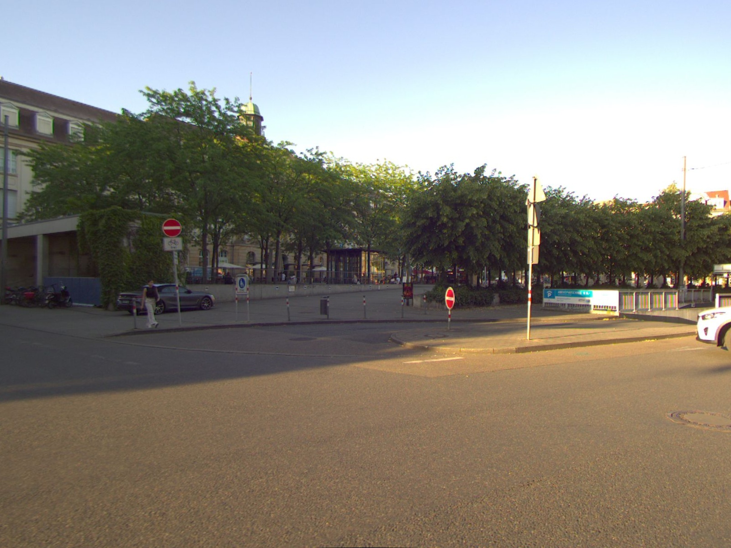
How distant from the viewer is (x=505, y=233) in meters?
25.7

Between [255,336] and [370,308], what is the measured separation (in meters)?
9.84

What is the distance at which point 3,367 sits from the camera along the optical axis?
25.7ft

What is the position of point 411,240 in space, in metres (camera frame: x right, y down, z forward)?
(2.44, -1.67, 23.66)

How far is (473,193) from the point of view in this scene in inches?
889

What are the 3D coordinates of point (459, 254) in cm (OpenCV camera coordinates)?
(502, -101, 2385)

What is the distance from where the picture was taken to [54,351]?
9.73m

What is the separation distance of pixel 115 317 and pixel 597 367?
17962 mm

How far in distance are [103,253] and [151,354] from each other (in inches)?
630

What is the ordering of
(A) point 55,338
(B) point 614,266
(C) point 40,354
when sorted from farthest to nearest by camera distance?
(B) point 614,266, (A) point 55,338, (C) point 40,354

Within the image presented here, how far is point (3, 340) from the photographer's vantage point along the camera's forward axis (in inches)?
464

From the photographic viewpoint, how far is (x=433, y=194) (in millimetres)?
22025

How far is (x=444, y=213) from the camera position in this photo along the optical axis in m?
22.0

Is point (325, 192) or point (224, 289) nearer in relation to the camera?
point (224, 289)

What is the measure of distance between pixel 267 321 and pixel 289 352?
6.68 meters

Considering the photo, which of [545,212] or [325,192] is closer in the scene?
[545,212]

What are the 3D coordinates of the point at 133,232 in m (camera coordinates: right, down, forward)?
(-12.27, -2.13, 23.87)

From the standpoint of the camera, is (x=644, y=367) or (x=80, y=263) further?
(x=80, y=263)

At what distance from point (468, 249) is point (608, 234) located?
1538 centimetres

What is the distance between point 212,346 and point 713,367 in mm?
10511

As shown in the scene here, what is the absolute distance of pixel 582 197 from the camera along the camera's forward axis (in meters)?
32.6

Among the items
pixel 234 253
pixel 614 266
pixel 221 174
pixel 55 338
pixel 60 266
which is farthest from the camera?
pixel 234 253

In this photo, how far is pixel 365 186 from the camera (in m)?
43.8
